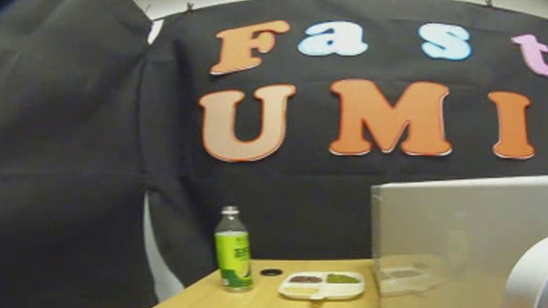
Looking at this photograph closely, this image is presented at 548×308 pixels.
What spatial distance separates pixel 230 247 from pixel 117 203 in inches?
21.76

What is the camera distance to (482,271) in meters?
0.152

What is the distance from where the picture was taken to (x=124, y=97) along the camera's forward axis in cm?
103.0

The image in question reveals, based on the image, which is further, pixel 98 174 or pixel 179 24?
pixel 179 24

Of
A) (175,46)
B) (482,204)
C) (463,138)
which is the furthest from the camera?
(175,46)

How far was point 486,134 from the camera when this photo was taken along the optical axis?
0.774 m

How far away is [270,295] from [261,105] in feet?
2.223

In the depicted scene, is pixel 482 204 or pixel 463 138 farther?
pixel 463 138

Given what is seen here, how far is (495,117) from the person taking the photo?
0.775 metres

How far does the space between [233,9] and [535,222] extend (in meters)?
1.302

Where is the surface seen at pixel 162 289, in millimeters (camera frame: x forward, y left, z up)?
(1016, 459, -542)

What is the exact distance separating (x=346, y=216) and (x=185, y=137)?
2.110ft

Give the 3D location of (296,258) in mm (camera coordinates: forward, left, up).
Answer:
(900, -59, -365)

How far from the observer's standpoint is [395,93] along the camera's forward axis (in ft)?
2.930

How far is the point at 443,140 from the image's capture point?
0.819 meters

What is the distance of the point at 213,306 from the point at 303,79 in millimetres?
799

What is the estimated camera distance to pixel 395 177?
85.1cm

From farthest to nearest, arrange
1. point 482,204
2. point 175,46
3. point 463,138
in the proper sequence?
point 175,46
point 463,138
point 482,204

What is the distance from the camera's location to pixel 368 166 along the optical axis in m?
0.882

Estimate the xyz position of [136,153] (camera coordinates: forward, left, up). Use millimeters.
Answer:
(1045, 505, 22)

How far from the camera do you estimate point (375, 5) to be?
3.355ft

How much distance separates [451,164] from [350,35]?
61.5cm
